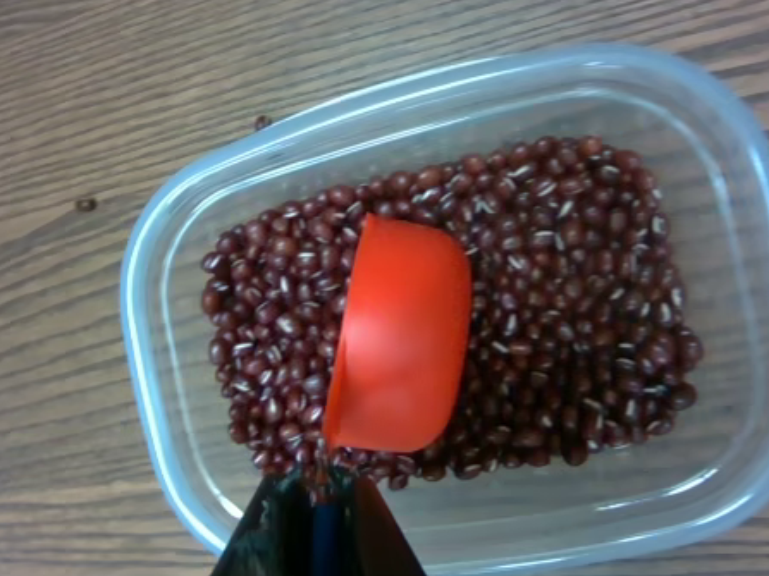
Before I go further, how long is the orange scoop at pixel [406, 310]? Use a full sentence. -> The maximum extent of the orange scoop at pixel [406, 310] is roughly 5.7 centimeters.
